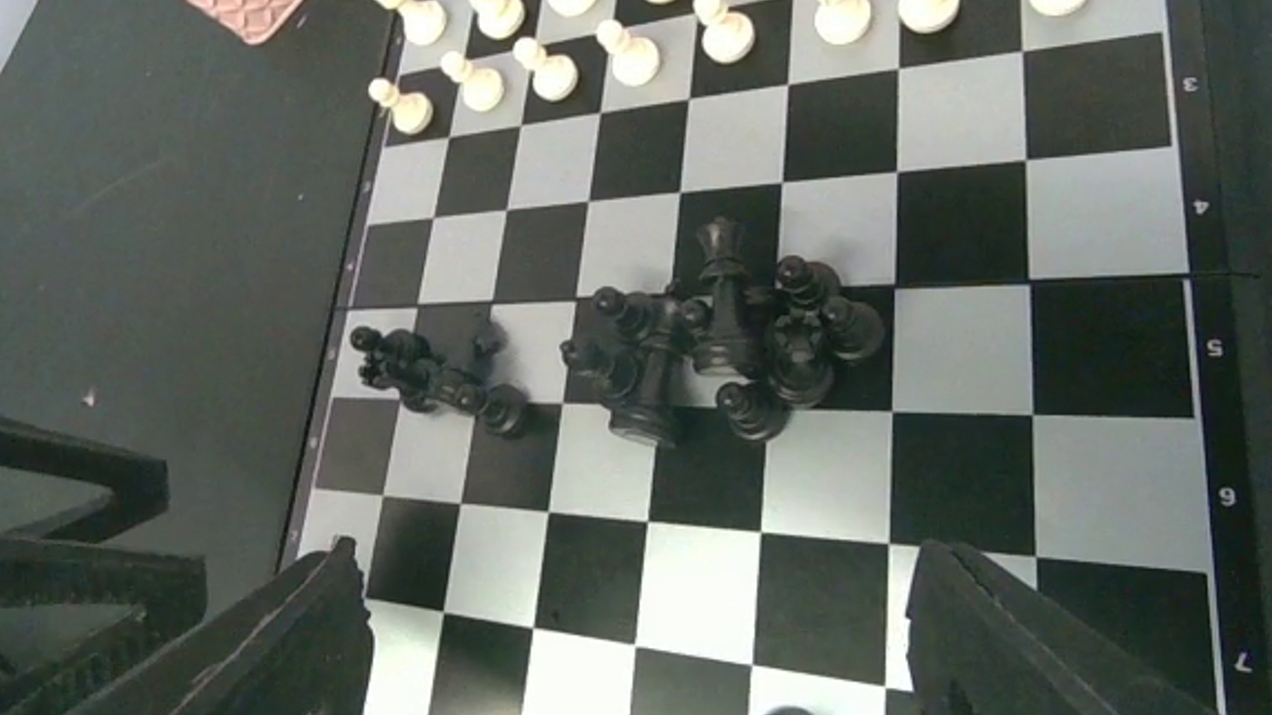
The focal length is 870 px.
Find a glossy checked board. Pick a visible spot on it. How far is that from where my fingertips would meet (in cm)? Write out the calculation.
Where the fingertips would meet: pixel (637, 596), depth ~ 9.6 cm
Glossy checked board: pixel (593, 600), depth ~ 23.4 cm
Forward = object depth - fingertip depth = 23.4 - 9.6 = 13.8 cm
Right of the fingertips ~ -0.8 cm
Down from the fingertips ~ 4.9 cm
Total distance = sqrt(forward**2 + right**2 + down**2) = sqrt(13.8**2 + (-0.8)**2 + 4.9**2) = 14.7 cm
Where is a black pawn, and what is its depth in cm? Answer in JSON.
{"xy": [758, 414], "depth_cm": 21.8}
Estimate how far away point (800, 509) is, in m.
0.216
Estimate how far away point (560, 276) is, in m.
0.272
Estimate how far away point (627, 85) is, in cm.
28.3
